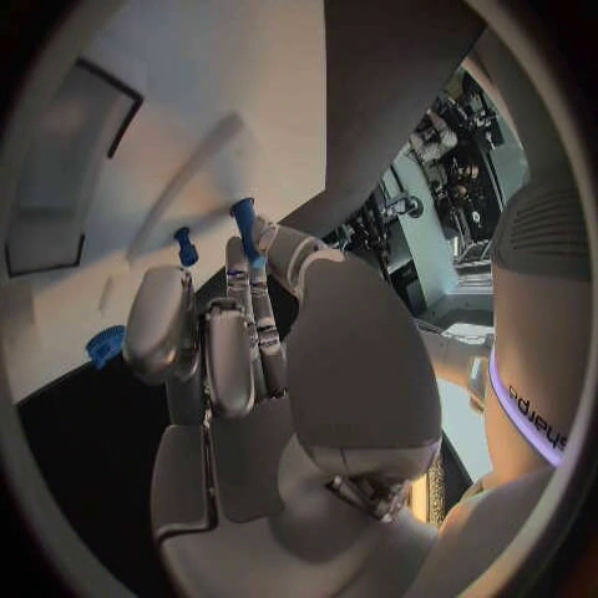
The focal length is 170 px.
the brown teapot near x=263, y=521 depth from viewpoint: brown teapot not visible
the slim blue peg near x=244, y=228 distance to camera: 12 centimetres
